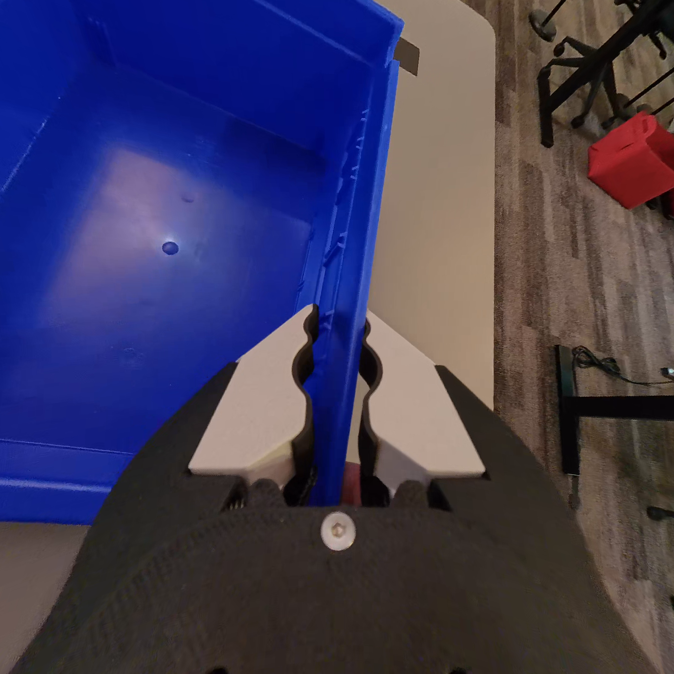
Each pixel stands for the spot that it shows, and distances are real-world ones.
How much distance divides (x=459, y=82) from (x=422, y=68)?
0.056 meters

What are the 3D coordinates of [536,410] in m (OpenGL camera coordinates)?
(0.859, -0.318, -1.219)

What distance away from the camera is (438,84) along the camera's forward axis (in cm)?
33.9

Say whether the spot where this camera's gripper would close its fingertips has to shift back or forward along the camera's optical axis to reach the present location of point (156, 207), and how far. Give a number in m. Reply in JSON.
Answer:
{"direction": "forward", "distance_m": 0.043}

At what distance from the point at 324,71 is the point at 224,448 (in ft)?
0.806

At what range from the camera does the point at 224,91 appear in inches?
8.49

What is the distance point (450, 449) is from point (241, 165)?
0.248 meters

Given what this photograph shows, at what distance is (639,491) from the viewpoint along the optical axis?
4.399ft

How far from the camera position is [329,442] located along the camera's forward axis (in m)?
0.111

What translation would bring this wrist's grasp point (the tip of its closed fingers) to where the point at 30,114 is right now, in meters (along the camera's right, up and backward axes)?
(-0.189, 0.121, -0.021)

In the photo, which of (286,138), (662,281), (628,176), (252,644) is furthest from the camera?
(662,281)

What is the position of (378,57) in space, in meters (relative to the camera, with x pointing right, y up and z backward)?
(0.027, 0.180, -0.182)

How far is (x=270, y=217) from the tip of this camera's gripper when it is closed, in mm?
119

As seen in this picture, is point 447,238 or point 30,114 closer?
point 30,114

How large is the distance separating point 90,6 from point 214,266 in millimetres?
175

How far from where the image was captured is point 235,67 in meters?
0.200

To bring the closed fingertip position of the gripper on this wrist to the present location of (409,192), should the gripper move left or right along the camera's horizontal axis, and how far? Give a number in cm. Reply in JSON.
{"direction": "right", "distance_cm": 7.2}

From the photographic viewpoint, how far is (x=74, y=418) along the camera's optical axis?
158 mm

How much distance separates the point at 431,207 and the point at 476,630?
0.315 metres

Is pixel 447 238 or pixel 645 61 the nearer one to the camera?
pixel 447 238

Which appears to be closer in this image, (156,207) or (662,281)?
(156,207)

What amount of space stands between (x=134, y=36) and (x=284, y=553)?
1.007 ft

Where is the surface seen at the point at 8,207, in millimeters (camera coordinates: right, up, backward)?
(-194, 77, -167)

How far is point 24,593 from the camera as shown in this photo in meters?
0.138

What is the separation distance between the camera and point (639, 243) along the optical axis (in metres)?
1.854

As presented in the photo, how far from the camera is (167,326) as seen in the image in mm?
183

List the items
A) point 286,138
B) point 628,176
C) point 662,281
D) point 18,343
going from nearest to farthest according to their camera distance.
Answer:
1. point 18,343
2. point 286,138
3. point 628,176
4. point 662,281
